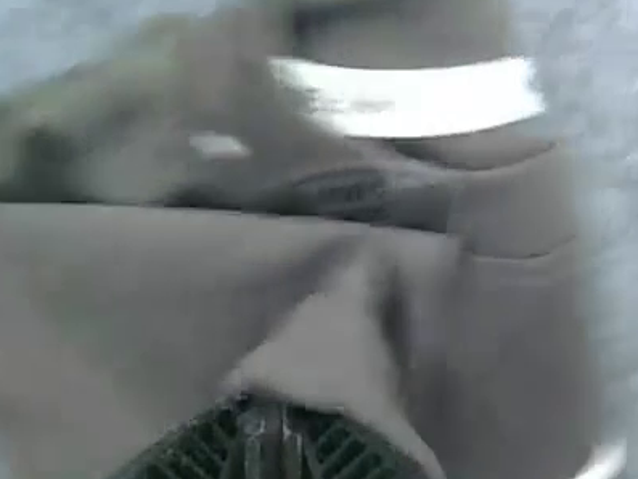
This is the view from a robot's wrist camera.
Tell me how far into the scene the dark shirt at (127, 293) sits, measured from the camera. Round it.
13 centimetres or so.
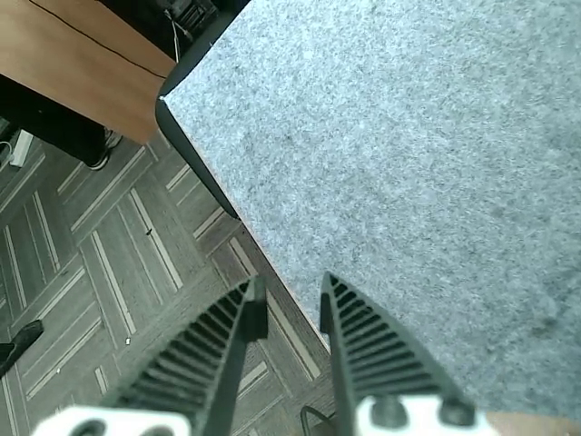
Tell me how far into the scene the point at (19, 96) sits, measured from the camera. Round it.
136 centimetres or so.
